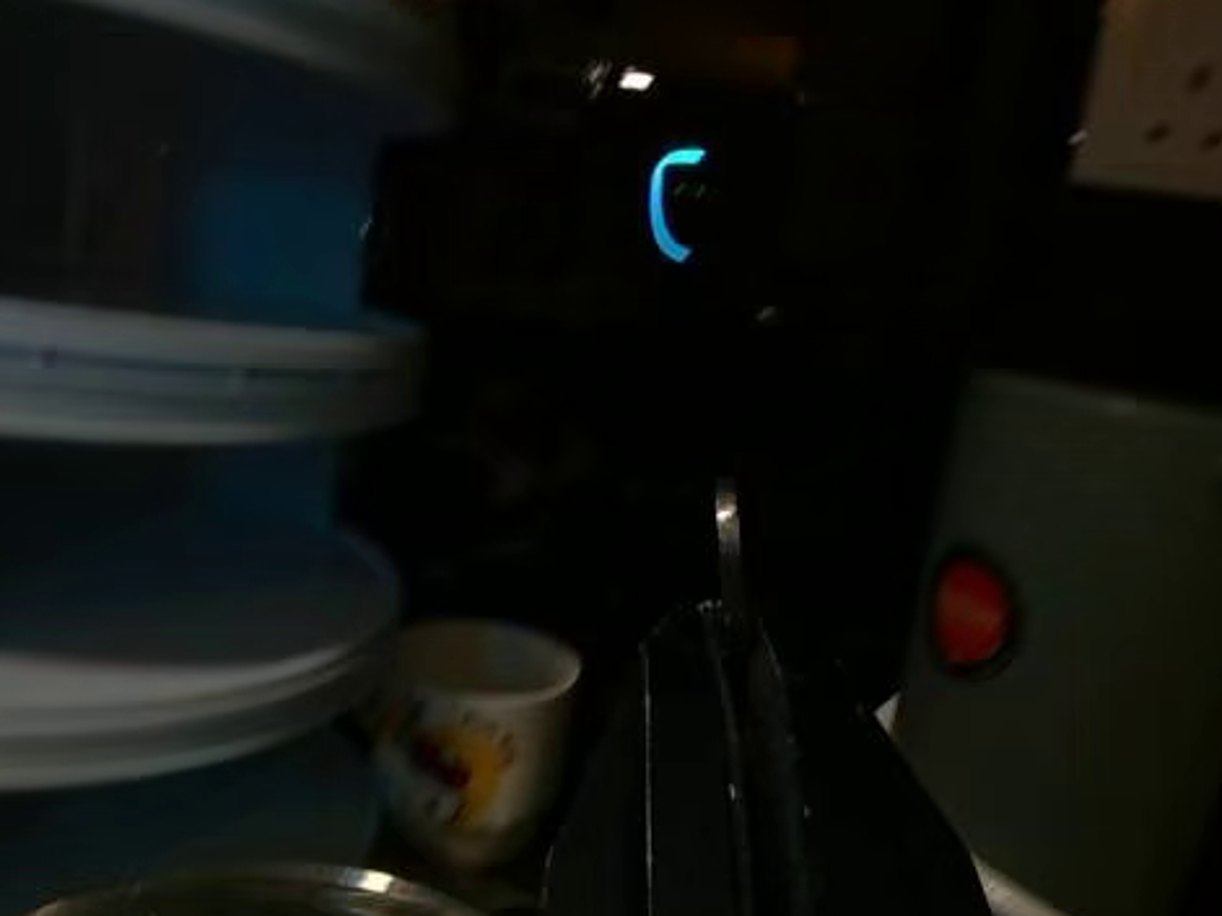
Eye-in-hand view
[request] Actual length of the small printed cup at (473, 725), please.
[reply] about 10.8 centimetres
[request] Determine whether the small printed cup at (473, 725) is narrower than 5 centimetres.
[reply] no
